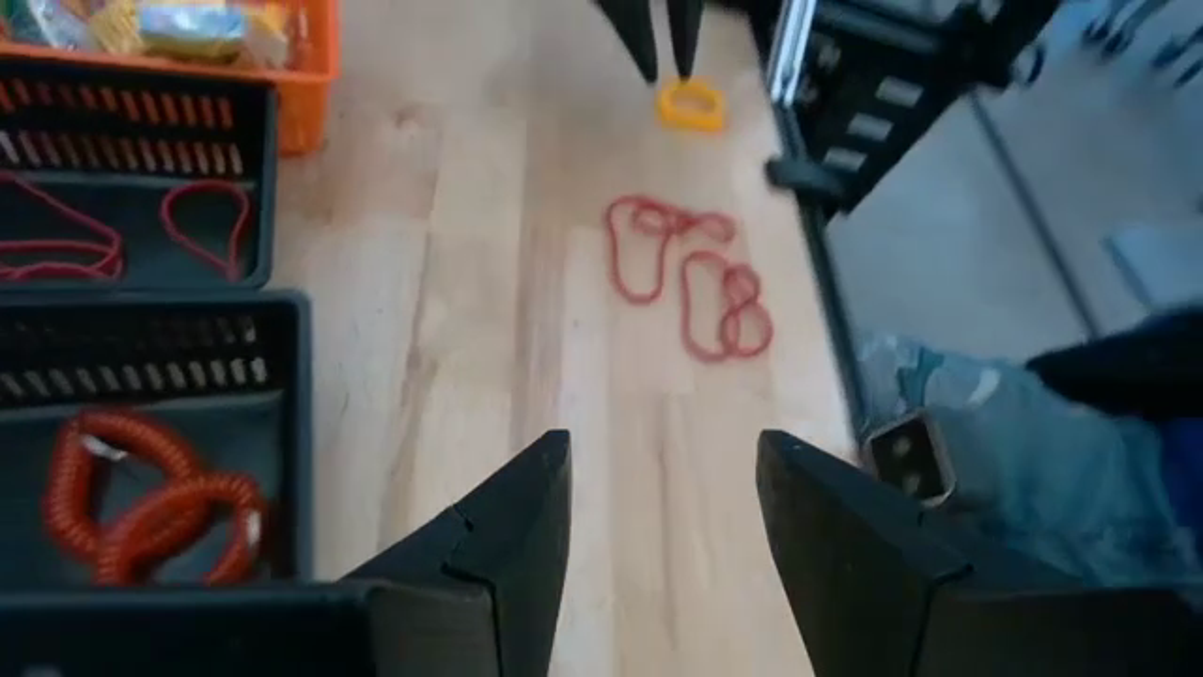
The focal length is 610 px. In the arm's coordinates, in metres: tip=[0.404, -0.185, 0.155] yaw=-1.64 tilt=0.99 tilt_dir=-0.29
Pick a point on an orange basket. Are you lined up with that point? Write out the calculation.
Orange basket: at (303, 83)
Where the gripper would land, going straight down: (501, 615)
Offset right in the picture: about -0.120 m
Offset up in the picture: about 0.198 m
Picture right, in the arm's axes = (cos(yaw), sin(yaw)) = (cos(-1.64), sin(-1.64)) = (-0.069, -0.998)
Picture up, in the arm's axes = (-sin(yaw), cos(yaw)) = (0.998, -0.069)
Move = offset right * picture right + offset up * picture up = -0.120 * (-0.069, -0.998) + 0.198 * (0.998, -0.069) = (0.206, 0.106) m
Goal = tip + move = (0.404, -0.185) + (0.206, 0.106) = (0.610, -0.079) m
Length of the move = sqrt(0.206^2 + 0.106^2) = 0.232 m
Lined up (within 0.02 m)? 0.232 >= 0.02, so no
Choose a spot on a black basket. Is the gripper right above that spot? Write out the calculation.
Black basket: at (115, 132)
Where the gripper would land, going straight down: (501, 615)
Offset right in the picture: about -0.191 m
Offset up in the picture: about 0.175 m
Picture right, in the arm's axes = (cos(yaw), sin(yaw)) = (cos(-1.64), sin(-1.64)) = (-0.069, -0.998)
Picture up, in the arm's axes = (-sin(yaw), cos(yaw)) = (0.998, -0.069)
Move = offset right * picture right + offset up * picture up = -0.191 * (-0.069, -0.998) + 0.175 * (0.998, -0.069) = (0.188, 0.179) m
Goal = tip + move = (0.404, -0.185) + (0.188, 0.179) = (0.592, -0.006) m
Length of the move = sqrt(0.188^2 + 0.179^2) = 0.260 m
Lined up (within 0.02 m)? 0.260 >= 0.02, so no
